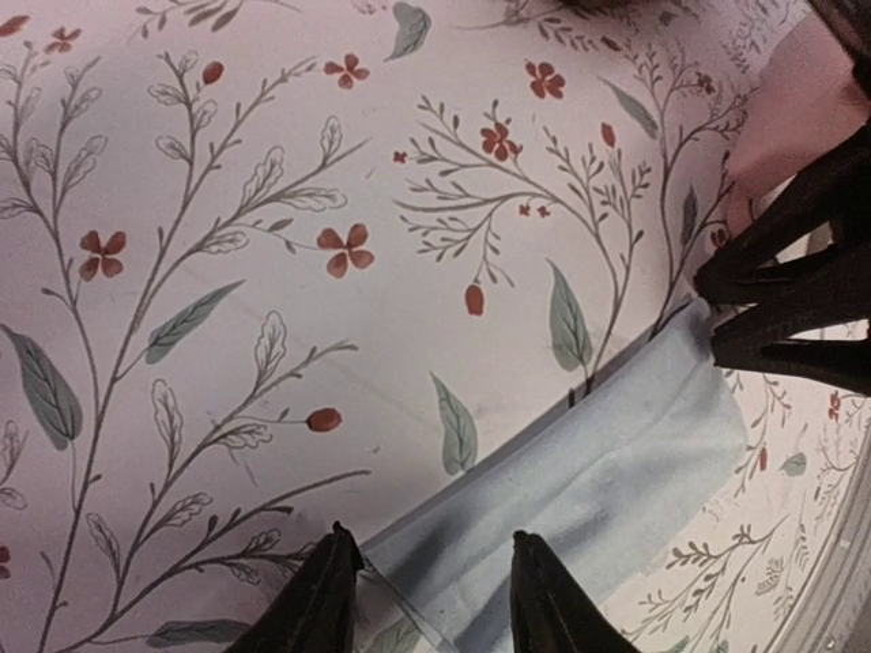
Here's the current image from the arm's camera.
> What's the left-right separation from the fingertips to the light blue cloth located at (609, 483)? Use mm.
Right: 53 mm
